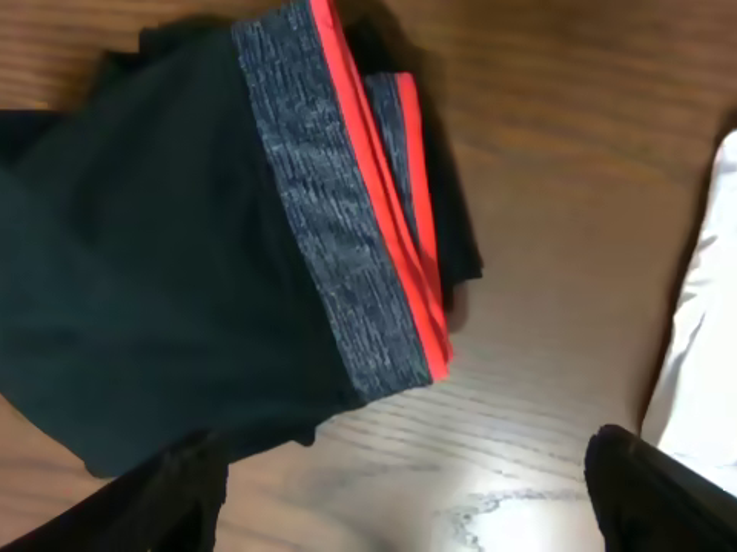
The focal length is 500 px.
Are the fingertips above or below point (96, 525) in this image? above
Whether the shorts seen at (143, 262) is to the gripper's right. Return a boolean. false
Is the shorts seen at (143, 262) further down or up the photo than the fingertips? up
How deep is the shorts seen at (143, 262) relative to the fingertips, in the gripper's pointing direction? approx. 11.7 centimetres
